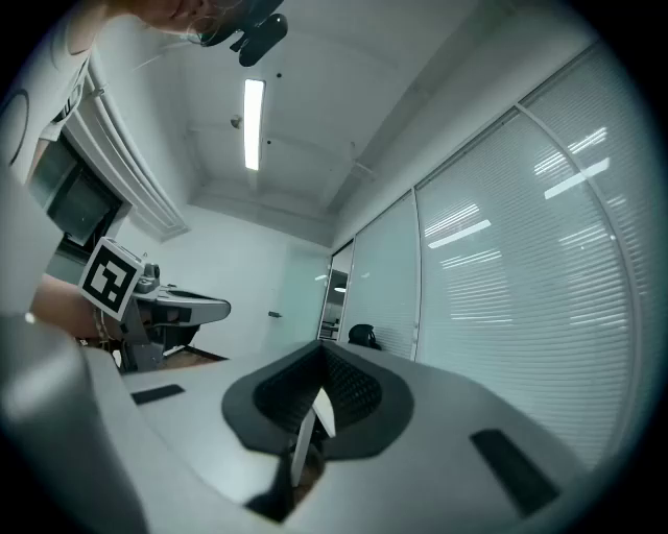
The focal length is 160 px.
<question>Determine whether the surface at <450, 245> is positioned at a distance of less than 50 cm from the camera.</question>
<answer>Nope</answer>
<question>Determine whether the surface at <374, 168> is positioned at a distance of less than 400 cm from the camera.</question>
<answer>Yep</answer>
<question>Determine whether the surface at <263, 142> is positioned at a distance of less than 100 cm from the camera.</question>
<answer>Nope</answer>
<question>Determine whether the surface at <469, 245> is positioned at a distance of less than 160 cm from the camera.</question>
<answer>Yep</answer>
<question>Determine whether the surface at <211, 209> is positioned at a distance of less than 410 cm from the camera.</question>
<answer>Yep</answer>
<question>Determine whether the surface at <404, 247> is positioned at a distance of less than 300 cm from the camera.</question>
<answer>Yep</answer>
